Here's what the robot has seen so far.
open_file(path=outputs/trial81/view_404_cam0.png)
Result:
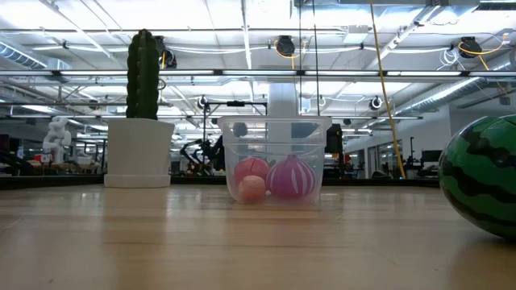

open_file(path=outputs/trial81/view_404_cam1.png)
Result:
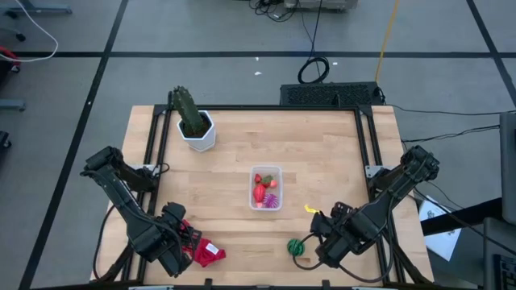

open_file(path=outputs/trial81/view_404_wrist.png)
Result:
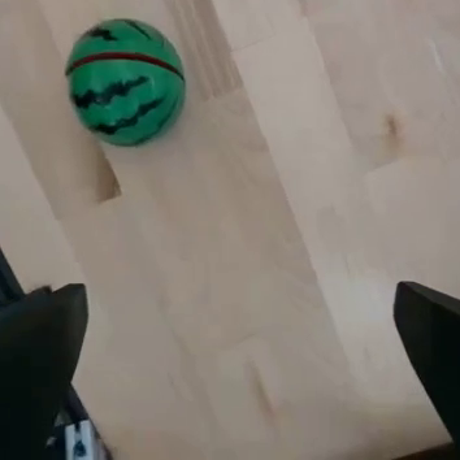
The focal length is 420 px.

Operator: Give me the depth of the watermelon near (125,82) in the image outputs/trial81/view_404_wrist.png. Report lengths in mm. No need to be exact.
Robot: Roughly 193 mm from the viewpoint.
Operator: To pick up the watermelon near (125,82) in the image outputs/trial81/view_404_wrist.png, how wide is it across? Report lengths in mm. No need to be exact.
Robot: Around 58 mm, I'd say.
